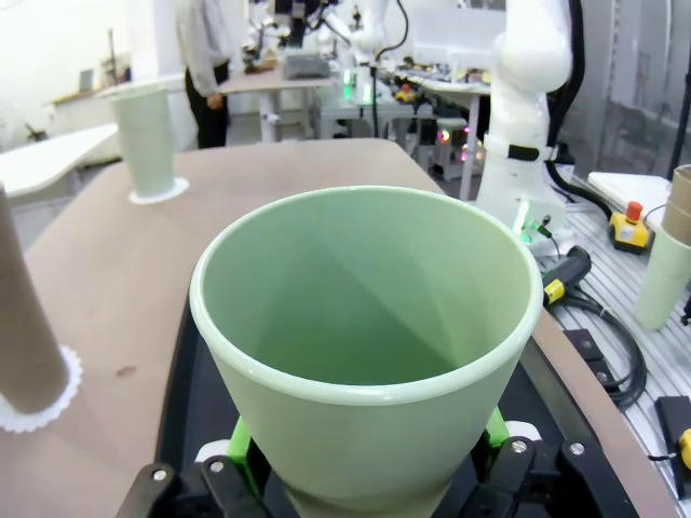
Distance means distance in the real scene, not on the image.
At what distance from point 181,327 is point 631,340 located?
568 millimetres

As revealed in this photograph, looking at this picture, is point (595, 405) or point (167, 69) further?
point (167, 69)

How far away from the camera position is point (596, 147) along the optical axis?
2888 millimetres

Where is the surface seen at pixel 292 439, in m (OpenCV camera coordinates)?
(-0.011, 0.035, 0.074)

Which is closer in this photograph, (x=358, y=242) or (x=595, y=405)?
(x=358, y=242)

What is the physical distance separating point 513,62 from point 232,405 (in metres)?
0.587

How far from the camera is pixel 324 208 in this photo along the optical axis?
0.386 feet

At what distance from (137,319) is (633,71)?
137.79 inches

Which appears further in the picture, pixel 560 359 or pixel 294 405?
pixel 560 359

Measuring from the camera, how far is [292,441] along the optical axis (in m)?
0.075

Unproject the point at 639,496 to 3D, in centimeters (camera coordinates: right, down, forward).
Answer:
(18.4, 14.4, 16.2)

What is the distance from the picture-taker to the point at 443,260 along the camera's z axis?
0.115m

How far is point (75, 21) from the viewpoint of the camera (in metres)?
2.901

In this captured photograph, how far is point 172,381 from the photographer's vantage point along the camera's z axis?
238 millimetres

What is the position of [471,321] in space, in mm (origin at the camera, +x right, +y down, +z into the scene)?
(38, 16, 113)

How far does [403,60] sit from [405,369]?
303.3 cm

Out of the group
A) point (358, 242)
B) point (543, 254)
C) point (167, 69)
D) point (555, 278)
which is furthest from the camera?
point (167, 69)

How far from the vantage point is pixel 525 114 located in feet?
1.874

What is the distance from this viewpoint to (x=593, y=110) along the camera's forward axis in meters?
2.811

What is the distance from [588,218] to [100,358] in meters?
0.946

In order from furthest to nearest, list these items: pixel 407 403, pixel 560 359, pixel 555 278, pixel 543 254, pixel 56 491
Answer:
pixel 543 254 > pixel 555 278 > pixel 560 359 > pixel 56 491 > pixel 407 403

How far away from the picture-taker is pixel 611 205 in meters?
0.774

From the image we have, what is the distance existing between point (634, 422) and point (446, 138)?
2754 mm
